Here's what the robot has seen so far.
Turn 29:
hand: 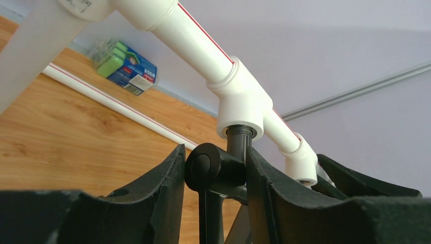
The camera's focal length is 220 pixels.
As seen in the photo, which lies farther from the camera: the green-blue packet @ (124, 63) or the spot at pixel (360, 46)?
the spot at pixel (360, 46)
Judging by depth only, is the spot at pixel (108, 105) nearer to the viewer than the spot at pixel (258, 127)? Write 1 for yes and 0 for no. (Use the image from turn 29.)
0
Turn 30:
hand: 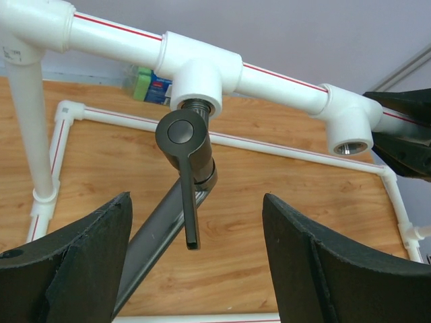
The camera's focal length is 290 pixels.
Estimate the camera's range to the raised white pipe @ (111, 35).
approximately 19.5 cm
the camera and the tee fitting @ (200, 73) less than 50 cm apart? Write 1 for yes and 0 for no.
1
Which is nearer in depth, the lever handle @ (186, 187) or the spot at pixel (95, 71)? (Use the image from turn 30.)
the lever handle @ (186, 187)
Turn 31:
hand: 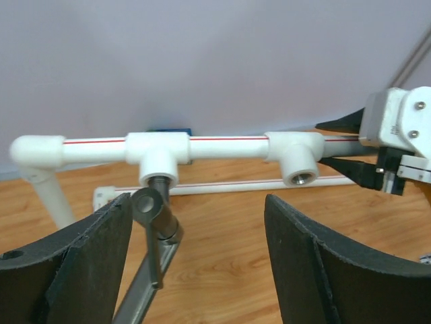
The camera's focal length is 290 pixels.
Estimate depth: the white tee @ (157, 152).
approximately 28.6 cm
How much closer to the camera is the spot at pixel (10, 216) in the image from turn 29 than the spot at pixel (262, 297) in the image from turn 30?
54.3 cm
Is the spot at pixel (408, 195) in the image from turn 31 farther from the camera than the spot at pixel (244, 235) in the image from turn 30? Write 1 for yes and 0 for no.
1
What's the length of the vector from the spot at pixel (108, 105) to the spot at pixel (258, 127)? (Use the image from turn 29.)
approximately 44.5 cm
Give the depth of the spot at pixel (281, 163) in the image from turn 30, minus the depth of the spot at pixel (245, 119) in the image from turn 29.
58.9 cm
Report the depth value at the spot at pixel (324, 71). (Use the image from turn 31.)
approximately 79.4 cm
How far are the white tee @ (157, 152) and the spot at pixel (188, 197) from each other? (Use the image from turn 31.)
approximately 44.1 cm
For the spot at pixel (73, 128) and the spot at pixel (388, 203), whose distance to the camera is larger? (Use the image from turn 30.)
the spot at pixel (388, 203)
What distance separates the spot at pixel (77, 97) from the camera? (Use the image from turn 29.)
approximately 46.1 cm
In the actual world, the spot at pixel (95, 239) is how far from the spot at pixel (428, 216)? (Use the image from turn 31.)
approximately 92.4 cm
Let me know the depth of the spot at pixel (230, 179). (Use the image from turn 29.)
approximately 13.2 cm
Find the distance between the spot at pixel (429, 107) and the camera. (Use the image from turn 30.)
approximately 27.7 cm
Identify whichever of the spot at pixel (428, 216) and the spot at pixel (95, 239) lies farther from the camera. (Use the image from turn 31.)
the spot at pixel (428, 216)
